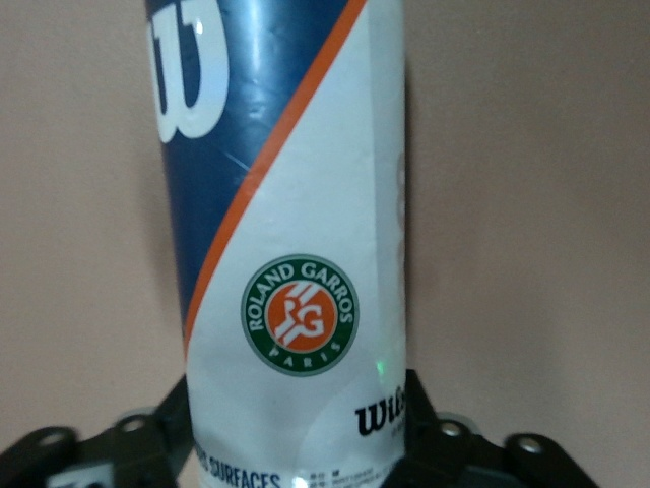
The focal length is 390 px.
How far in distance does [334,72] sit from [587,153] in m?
0.13

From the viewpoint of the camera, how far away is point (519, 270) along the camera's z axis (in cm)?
16.7

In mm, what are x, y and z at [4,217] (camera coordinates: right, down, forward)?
(-138, -13, 167)

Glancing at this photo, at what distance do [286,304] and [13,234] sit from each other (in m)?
0.15

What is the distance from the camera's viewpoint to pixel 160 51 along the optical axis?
9.5cm

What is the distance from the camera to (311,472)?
4.13 inches

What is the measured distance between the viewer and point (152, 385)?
0.583 feet

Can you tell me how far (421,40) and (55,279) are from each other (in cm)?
18.4

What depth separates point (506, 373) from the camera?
174mm

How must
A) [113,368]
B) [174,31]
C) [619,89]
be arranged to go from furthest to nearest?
1. [113,368]
2. [619,89]
3. [174,31]

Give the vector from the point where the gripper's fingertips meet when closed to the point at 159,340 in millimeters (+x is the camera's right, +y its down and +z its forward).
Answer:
(-64, -22, 10)

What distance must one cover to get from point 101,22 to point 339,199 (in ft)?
0.44

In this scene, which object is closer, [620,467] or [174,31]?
[174,31]

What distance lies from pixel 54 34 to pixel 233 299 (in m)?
0.14

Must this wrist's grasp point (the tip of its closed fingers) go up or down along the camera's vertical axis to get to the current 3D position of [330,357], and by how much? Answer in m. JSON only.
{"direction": "up", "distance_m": 0.035}

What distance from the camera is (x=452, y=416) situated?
0.408 ft

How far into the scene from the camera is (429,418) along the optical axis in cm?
11.8

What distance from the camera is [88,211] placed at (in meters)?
0.17

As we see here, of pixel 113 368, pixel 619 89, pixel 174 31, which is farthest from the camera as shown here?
pixel 113 368

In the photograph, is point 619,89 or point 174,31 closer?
point 174,31

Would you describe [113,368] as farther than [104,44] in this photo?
Yes

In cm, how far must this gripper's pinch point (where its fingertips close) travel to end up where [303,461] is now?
6.1

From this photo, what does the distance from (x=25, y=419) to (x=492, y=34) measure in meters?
0.26

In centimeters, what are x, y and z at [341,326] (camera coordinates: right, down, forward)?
(0.3, 2.0, 9.9)

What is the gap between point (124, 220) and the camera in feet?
0.55

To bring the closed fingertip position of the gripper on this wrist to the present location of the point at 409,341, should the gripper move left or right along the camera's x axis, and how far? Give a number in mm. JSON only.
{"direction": "right", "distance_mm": 46}

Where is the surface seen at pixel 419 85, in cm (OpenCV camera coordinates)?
(3.7, -6.5, 15.6)
